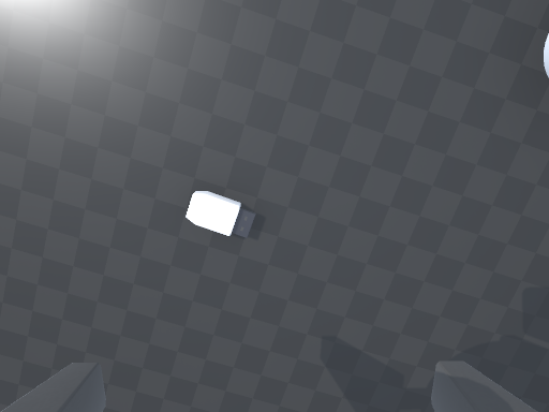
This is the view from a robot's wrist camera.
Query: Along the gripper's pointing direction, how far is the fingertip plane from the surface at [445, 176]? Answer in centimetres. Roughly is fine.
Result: 11 cm
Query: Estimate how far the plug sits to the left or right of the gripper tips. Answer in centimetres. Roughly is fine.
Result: left: 3 cm
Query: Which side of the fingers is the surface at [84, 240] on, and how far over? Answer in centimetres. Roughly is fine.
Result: left: 10 cm
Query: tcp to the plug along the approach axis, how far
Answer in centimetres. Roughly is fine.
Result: 10 cm
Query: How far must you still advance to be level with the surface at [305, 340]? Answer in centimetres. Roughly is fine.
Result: 10 cm
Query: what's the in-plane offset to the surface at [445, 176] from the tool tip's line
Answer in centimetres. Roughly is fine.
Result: right: 9 cm, up: 4 cm
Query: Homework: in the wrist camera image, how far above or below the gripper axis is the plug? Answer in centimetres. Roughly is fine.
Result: up: 2 cm
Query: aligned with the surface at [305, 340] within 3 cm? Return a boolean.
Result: false
